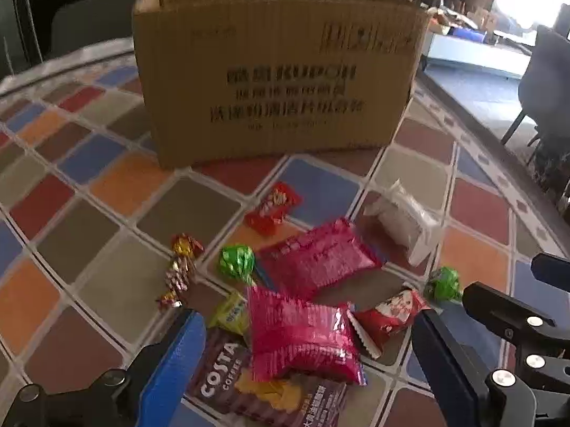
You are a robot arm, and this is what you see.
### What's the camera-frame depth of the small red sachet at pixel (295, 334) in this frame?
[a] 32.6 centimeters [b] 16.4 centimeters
[b]

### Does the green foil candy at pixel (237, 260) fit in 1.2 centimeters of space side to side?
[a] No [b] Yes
[a]

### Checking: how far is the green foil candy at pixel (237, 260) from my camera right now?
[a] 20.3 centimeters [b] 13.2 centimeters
[a]

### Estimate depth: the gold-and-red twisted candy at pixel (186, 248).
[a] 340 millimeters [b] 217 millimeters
[b]

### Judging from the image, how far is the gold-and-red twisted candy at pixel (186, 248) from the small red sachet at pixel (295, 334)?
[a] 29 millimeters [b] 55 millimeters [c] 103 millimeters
[c]

